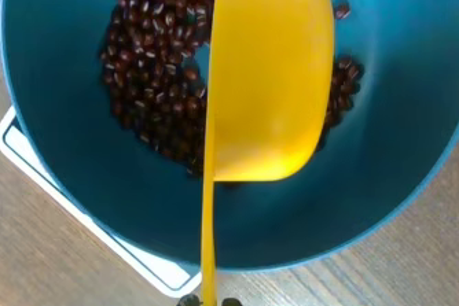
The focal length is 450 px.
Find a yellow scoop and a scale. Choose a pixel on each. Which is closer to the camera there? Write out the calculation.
Yellow scoop: at (270, 69), depth: about 10.5 cm
Scale: at (172, 277), depth: about 27.3 cm
Depths: 10.5 < 27.3
Closer: yellow scoop
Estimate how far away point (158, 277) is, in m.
0.28
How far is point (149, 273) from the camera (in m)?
0.28
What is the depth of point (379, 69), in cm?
20.3
